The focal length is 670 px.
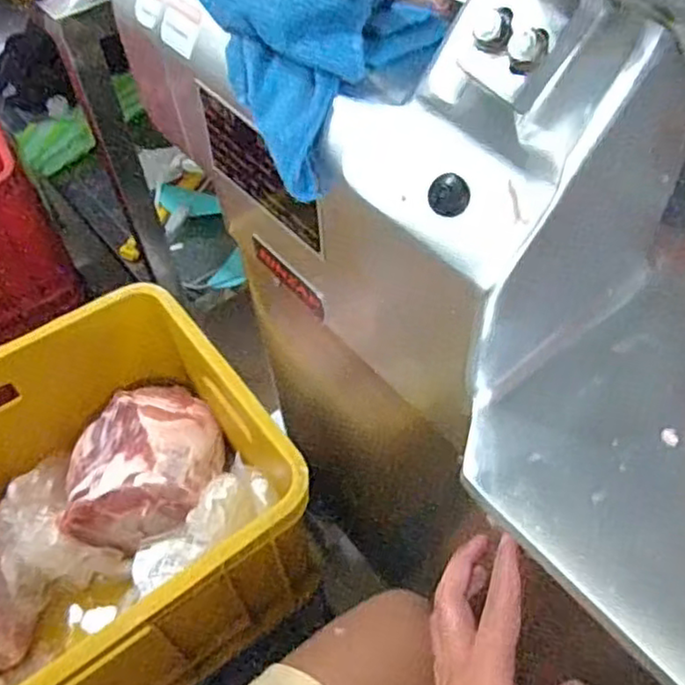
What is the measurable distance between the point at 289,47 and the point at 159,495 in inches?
21.55

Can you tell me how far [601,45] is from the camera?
0.933 feet

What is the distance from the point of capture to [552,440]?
0.358 m

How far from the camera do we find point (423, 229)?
1.081 feet

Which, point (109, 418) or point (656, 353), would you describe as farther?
point (109, 418)

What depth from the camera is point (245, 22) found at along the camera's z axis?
368 millimetres

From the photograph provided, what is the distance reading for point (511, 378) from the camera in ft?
1.227

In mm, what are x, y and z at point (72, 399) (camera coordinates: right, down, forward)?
(-354, 75, 879)

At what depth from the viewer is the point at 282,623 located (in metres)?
0.807

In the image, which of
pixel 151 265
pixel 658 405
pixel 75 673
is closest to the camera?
pixel 658 405

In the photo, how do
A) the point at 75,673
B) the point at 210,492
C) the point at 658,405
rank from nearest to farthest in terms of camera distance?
the point at 658,405 < the point at 75,673 < the point at 210,492

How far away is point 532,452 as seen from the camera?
355 millimetres

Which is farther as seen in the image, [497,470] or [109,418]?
[109,418]

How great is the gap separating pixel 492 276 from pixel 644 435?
5.15 inches

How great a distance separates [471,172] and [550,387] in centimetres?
13.1

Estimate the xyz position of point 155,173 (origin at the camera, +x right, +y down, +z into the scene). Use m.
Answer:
(-0.331, -0.299, 1.188)

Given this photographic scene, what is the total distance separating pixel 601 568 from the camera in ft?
1.041

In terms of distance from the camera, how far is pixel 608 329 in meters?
0.399

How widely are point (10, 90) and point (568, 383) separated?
5.268 ft

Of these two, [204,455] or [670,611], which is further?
[204,455]

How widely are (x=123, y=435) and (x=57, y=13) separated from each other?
46.6 centimetres

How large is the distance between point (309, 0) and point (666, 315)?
0.275 m

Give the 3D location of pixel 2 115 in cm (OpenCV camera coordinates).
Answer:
(-79.6, -53.1, 157.4)
